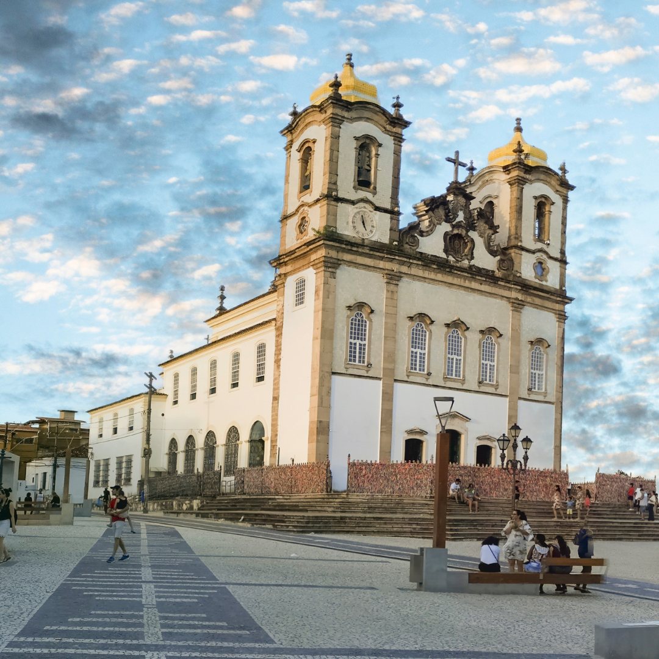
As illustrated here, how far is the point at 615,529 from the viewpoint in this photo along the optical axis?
36.5 m

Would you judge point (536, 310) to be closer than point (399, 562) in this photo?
No

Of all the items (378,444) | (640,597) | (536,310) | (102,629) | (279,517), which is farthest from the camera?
(536,310)

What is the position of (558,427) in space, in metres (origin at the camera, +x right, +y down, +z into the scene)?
(11.24, 4.82, 47.88)

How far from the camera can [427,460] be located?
1629 inches

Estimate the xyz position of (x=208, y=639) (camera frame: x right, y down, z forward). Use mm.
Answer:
(-1290, 3322, 10422)

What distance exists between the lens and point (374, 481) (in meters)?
36.6

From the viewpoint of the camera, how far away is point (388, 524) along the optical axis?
105 feet

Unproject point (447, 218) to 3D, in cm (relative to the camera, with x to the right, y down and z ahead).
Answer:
(549, -515, 4525)

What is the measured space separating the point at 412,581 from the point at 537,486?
25066 mm

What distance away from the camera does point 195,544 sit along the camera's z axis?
952 inches

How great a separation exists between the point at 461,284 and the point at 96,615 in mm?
34912

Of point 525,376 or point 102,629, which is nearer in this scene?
point 102,629

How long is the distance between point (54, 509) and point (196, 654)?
1013 inches

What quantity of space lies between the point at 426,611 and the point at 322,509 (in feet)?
71.3

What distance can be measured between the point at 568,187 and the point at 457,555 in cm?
3095

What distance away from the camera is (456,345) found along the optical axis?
44.5 meters

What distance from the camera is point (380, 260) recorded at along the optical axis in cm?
4181

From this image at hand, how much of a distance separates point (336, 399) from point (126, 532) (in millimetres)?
12909

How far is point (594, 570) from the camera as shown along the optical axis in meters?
21.7

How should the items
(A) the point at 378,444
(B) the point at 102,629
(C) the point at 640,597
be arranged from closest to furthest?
(B) the point at 102,629 < (C) the point at 640,597 < (A) the point at 378,444

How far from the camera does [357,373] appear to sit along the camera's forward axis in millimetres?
40469

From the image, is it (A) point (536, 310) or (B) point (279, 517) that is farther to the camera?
(A) point (536, 310)
